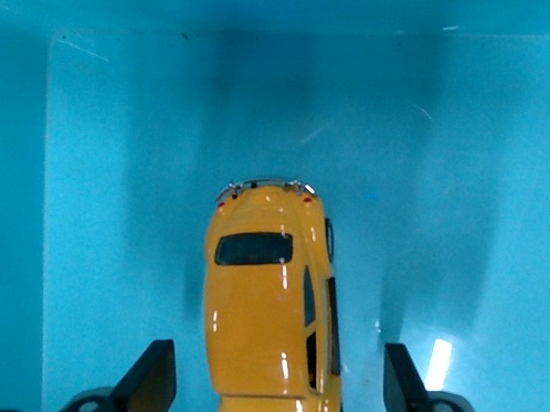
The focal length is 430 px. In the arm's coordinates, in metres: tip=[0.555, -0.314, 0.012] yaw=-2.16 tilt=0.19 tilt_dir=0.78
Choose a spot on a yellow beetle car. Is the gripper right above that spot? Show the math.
Yellow beetle car: pixel (271, 317)
Where the gripper would land: (282, 358)
Gap right in the image ~ 0.003 m
Gap up in the image ~ 0.025 m
Image right, in the arm's axes = (cos(yaw), sin(yaw)) = (cos(-2.16), sin(-2.16)) = (-0.556, -0.831)
Image up, in the arm's axes = (-sin(yaw), cos(yaw)) = (0.831, -0.556)
Move = gap right * image right + gap up * image up = 0.003 * (-0.556, -0.831) + 0.025 * (0.831, -0.556) = (0.019, -0.016) m
New position = tip + move = (0.555, -0.314) + (0.019, -0.016) = (0.574, -0.330) m
Distance to move = sqrt(0.019**2 + (-0.016)**2) = 0.025 m
Lined up (within 0.02 m)? 0.025 >= 0.02, so no
